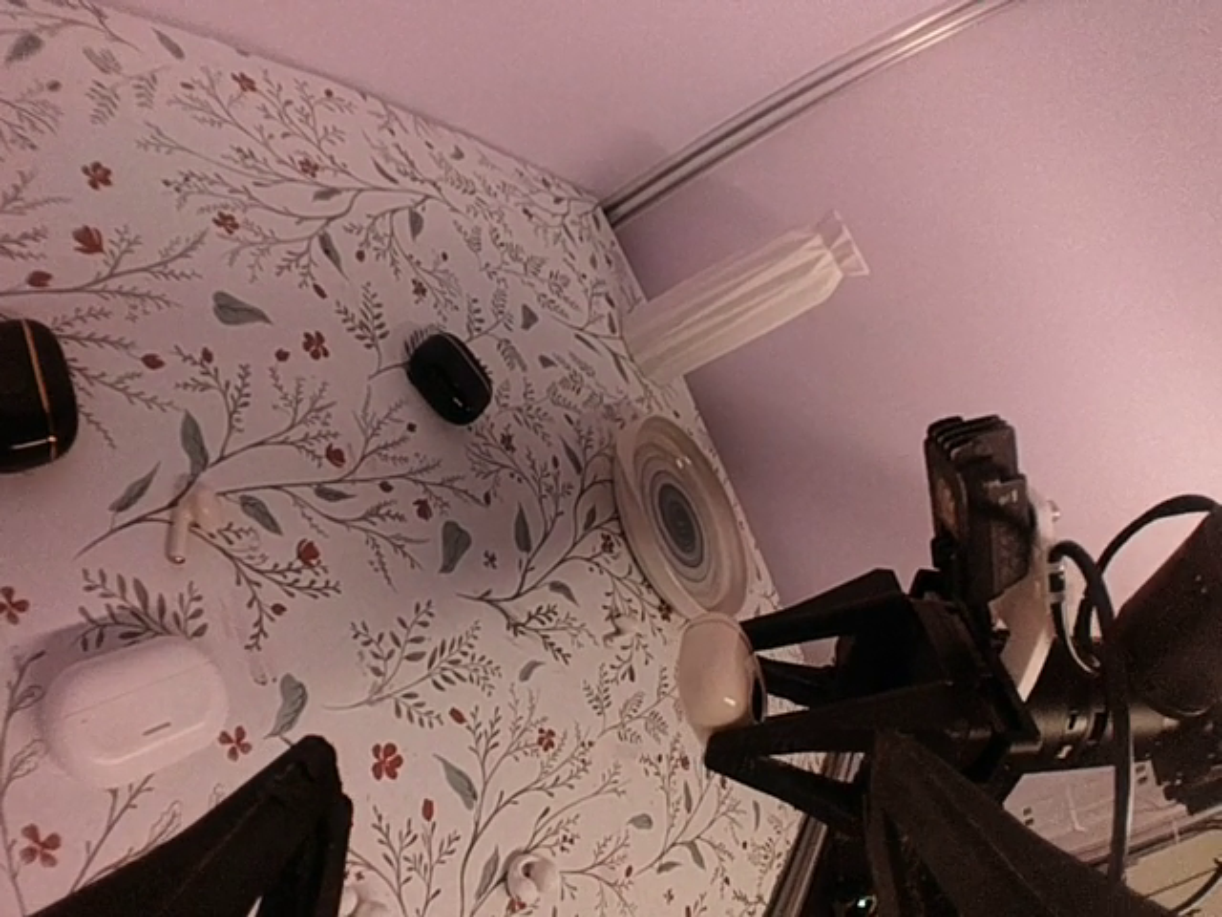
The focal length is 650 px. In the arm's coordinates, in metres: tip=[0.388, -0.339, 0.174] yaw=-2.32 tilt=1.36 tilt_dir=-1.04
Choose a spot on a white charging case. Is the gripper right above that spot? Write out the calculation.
White charging case: pixel (128, 711)
Spot straight below the gripper: (203, 811)
Offset right in the picture ≈ -0.040 m
Offset up in the picture ≈ 0.017 m
Picture right, in the arm's axes = (cos(yaw), sin(yaw)) = (cos(-2.32), sin(-2.32)) = (-0.681, -0.732)
Picture up, in the arm's axes = (-sin(yaw), cos(yaw)) = (0.732, -0.681)
Move = offset right · picture right + offset up · picture up = -0.040 · (-0.681, -0.732) + 0.017 · (0.732, -0.681) = (0.040, 0.018) m
Goal = tip + move = (0.388, -0.339) + (0.040, 0.018) = (0.428, -0.321) m
Length of the move = √(0.040² + 0.018²) = 0.044 m
Lined up (within 0.02 m)? 0.044 ≥ 0.02, so no
